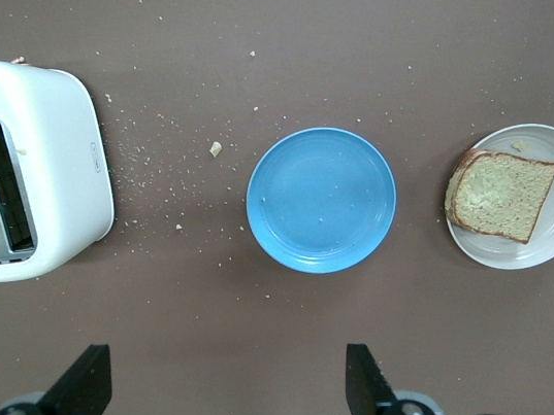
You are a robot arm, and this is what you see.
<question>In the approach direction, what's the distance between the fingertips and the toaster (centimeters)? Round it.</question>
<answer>The approach depth from the fingertips to the toaster is about 25 cm.</answer>
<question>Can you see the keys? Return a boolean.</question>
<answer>False</answer>
